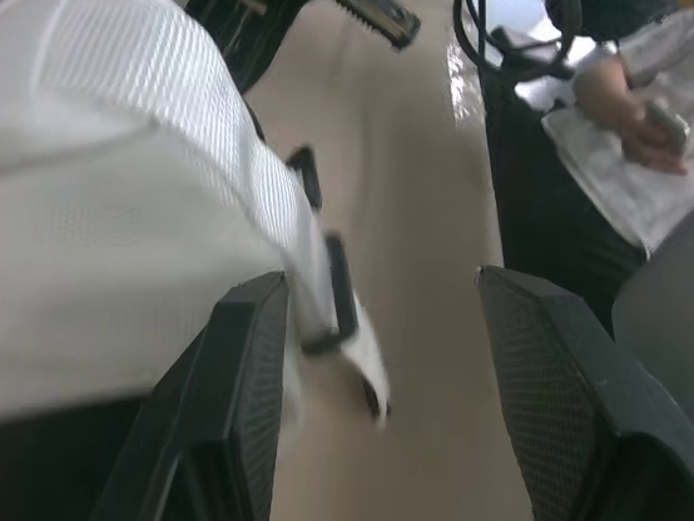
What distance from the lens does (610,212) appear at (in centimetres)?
86.4

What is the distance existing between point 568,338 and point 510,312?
19 millimetres

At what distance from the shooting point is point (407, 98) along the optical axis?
330 millimetres

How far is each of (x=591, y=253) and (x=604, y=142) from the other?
205 mm

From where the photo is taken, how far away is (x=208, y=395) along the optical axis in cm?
6.4

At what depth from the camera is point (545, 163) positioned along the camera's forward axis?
0.901m

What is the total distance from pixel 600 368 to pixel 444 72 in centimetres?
34.1

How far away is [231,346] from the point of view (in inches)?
2.75

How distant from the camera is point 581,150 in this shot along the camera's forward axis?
0.888m

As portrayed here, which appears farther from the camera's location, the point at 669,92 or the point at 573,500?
the point at 669,92

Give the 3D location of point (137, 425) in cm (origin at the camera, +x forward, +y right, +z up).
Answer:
(6.2, -2.7, -2.1)

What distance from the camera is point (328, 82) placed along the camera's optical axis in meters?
0.296

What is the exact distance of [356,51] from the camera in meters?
0.326

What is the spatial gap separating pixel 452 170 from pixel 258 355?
26.7 centimetres

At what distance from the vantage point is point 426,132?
1.060 ft

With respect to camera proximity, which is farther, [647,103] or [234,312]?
[647,103]

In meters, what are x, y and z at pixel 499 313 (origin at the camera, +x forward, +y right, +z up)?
(0.093, 0.029, -0.010)

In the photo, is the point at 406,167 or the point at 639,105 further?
the point at 639,105

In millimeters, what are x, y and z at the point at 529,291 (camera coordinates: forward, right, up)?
(82, 30, -5)

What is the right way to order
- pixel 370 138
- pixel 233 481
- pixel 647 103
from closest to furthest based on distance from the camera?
1. pixel 233 481
2. pixel 370 138
3. pixel 647 103

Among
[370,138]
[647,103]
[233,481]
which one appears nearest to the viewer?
[233,481]

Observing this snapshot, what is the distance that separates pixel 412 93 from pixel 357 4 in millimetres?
154
